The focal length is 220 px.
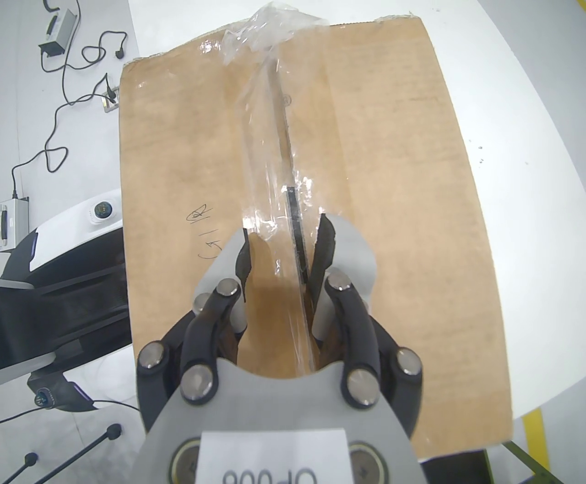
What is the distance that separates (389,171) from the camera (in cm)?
14.0

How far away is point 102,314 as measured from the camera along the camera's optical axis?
1.965ft

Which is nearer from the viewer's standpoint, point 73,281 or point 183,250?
point 183,250

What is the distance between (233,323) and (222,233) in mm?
73

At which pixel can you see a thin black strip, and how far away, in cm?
(295, 219), 13.9 cm

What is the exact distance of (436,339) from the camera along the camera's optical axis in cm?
12.7

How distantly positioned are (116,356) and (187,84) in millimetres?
681

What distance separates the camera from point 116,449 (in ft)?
2.60

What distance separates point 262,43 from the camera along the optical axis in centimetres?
15.2

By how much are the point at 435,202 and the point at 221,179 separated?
0.14 m

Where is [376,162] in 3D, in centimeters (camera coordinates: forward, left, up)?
(14.1, -6.1, 4.8)

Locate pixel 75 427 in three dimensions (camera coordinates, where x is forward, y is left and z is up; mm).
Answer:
(812, 861, -798)

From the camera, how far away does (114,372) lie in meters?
0.54

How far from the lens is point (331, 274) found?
0.09 metres

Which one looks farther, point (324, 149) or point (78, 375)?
point (78, 375)

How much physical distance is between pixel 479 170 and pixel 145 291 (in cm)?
42.8

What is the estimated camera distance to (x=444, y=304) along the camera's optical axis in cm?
12.8
